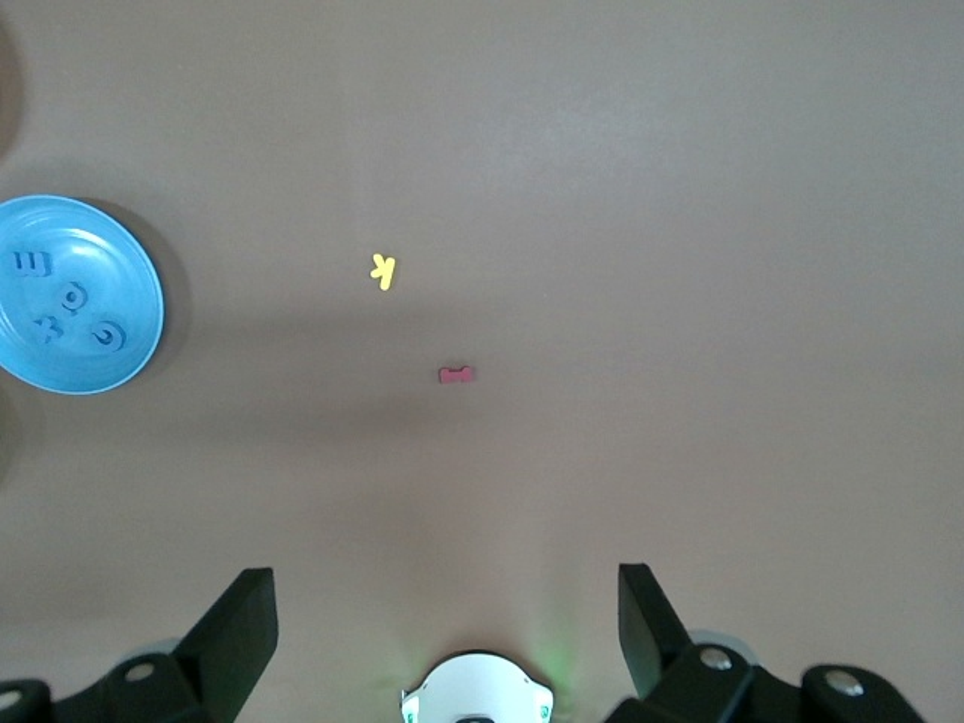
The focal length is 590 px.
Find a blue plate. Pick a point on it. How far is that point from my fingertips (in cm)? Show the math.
Where the fingertips would meet: pixel (446, 576), depth ≈ 16.4 cm
Blue plate: pixel (82, 300), depth ≈ 58.7 cm
Forward = object depth − fingertip depth = 58.7 − 16.4 = 42.3 cm
Right of the fingertips ≈ -39.9 cm
Down from the fingertips ≈ -12.4 cm
Total distance = √(forward² + right² + down²) = √(42.3² + (-39.9)² + (-12.4)²) = 59.5 cm
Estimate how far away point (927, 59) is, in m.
0.554
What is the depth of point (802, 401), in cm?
64.2
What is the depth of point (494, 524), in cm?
67.3
